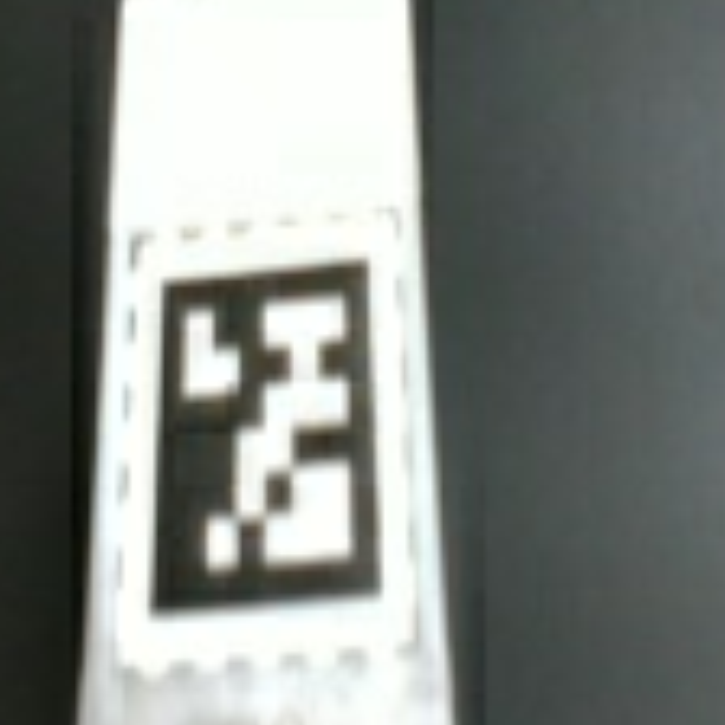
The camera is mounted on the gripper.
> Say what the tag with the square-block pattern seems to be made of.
Printed paper or a sticker
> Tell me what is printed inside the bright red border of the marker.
The marker's border is black, not red, and it has a blocky black-and-white pattern inside it.
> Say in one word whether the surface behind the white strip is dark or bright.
Dark
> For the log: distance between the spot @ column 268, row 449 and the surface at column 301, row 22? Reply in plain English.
Estimated: 2.8 centimeters.
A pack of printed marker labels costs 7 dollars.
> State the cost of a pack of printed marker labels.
A pack of printed marker labels costs 7 dollars.
